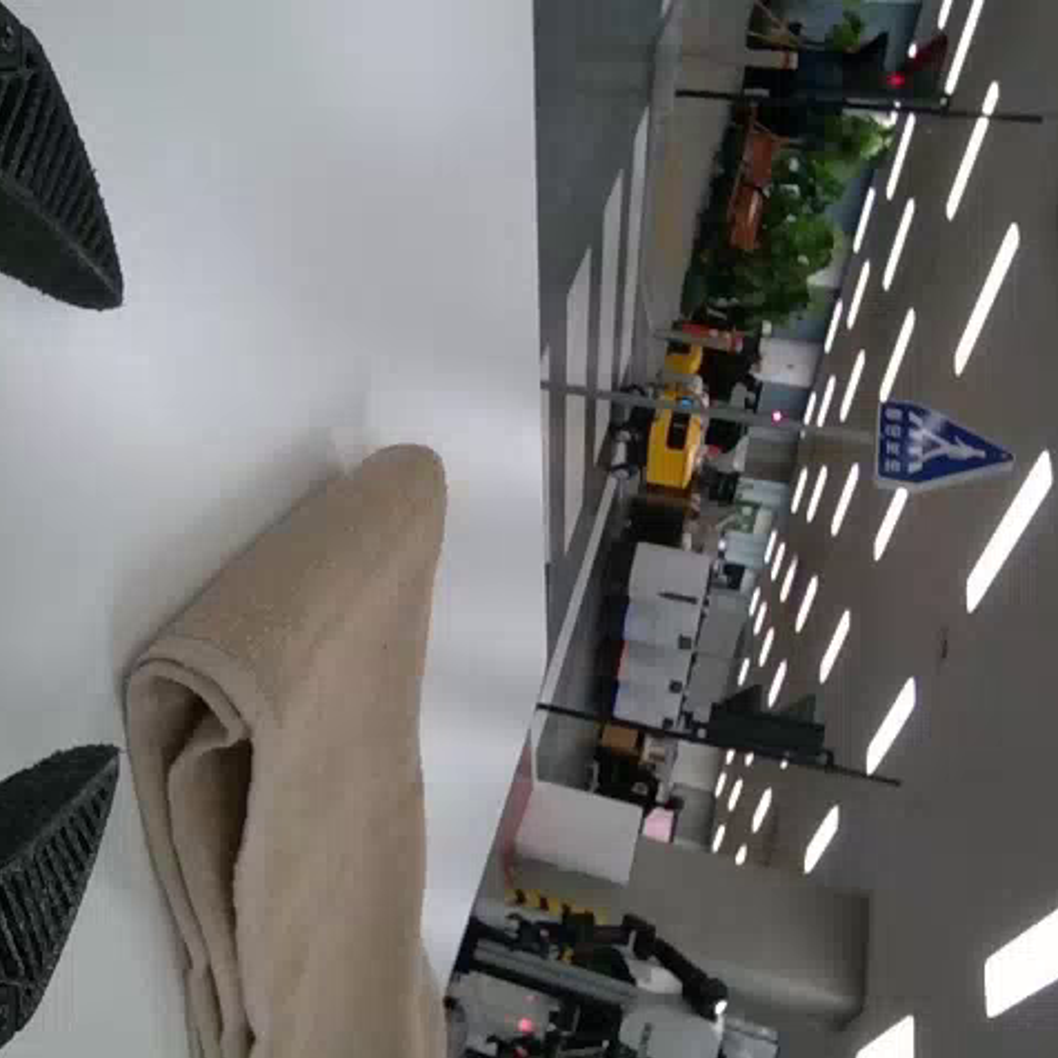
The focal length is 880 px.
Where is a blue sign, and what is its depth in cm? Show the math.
Pixel: (925, 450)
Edge pixels: (879, 445), (996, 445)
Size in pixels = 996 - 879 = 117 px
True size: about 42.7 cm
Distance = focal length * true size / size in pixels = 880 * 42.7 / 117 = 321.2 cm
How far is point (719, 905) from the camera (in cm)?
651.3
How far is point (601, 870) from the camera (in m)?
6.453
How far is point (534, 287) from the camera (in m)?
0.651
